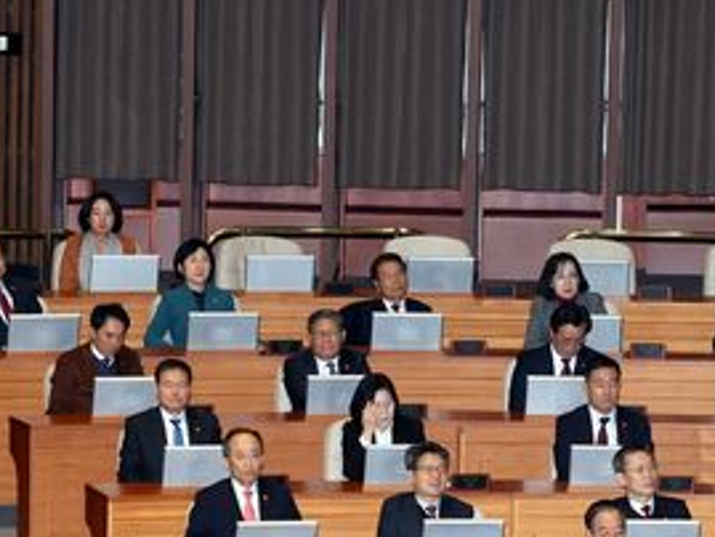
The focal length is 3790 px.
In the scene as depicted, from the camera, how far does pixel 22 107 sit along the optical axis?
2219 cm

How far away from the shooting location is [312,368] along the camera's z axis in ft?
56.7

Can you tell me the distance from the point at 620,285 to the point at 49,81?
164 inches

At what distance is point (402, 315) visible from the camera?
18.2 m

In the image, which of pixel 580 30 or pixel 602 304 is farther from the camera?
pixel 580 30

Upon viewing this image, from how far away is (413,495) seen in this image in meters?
15.2

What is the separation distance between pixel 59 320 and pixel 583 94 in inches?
198

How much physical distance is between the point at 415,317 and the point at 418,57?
421 centimetres

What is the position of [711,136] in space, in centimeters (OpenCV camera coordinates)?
(205, -76, 2194)

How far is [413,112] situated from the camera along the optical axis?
22.0 m

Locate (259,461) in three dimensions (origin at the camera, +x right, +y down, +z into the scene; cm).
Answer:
(-39, 77, 1521)

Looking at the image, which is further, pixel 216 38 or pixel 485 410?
pixel 216 38

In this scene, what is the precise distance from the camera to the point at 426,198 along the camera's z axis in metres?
22.2

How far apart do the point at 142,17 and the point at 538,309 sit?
15.1 feet

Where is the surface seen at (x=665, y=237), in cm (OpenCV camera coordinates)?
(167, -17, 2055)

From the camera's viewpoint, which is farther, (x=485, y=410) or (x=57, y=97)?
(x=57, y=97)

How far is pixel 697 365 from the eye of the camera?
59.4 feet

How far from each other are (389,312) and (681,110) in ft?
13.8

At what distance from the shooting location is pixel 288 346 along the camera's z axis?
718 inches

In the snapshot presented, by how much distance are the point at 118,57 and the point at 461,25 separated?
199 centimetres

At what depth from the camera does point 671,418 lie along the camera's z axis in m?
17.4
